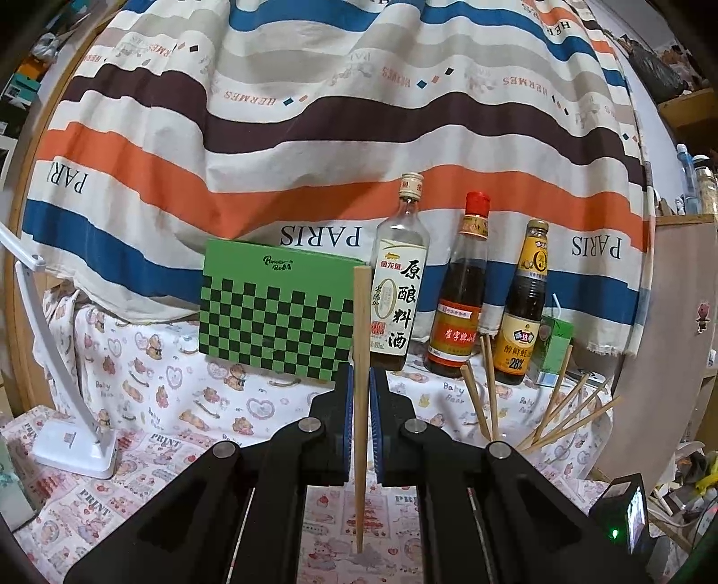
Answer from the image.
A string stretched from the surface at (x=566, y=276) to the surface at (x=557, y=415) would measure 240 mm.
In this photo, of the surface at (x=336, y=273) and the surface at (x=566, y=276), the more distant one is the surface at (x=566, y=276).
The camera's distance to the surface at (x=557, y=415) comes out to 344 mm.
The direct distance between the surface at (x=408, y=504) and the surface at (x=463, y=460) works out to 295 mm.
